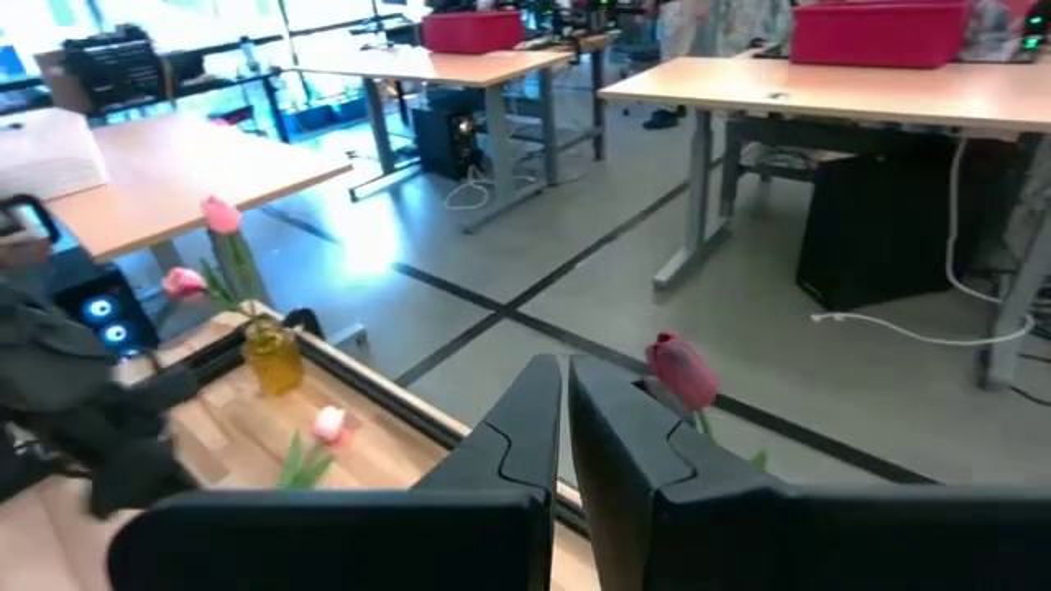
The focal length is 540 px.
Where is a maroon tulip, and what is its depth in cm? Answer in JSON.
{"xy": [683, 375], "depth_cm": 28.9}
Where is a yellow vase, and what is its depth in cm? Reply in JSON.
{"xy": [268, 350], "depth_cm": 75.5}
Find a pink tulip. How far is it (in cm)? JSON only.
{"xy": [220, 212], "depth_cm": 57.2}
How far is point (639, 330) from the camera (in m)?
2.17
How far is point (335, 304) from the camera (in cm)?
259.1
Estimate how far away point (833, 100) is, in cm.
169.9
